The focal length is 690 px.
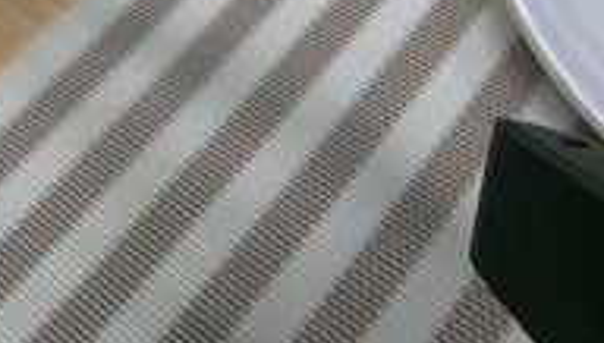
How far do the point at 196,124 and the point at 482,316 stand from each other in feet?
0.26

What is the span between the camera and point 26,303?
0.501ft

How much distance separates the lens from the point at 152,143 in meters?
0.17

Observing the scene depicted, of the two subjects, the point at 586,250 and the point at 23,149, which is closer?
the point at 586,250

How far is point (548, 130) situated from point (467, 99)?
0.08 metres

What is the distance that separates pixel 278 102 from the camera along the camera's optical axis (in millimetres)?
179

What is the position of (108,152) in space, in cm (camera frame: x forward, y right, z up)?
(17.0, -4.9, 0.5)

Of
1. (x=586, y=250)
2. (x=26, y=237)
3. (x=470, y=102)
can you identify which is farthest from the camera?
(x=470, y=102)

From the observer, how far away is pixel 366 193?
171 millimetres

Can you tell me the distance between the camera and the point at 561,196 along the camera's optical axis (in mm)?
90

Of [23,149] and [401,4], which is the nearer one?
[23,149]

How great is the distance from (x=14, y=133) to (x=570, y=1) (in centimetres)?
14.7

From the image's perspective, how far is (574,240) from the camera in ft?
0.29

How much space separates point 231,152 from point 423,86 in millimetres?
53

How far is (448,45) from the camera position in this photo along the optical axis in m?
0.19

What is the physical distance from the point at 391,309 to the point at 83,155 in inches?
3.25

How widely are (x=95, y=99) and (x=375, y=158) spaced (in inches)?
2.90

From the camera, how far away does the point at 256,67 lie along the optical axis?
0.601 feet

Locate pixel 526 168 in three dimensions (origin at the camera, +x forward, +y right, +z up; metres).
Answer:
(0.097, 0.029, 0.001)

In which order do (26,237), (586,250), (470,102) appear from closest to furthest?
(586,250), (26,237), (470,102)

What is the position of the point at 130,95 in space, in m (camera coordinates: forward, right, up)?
(0.177, -0.046, 0.020)

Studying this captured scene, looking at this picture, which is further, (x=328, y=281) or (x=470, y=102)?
(x=470, y=102)

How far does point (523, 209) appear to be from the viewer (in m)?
0.10
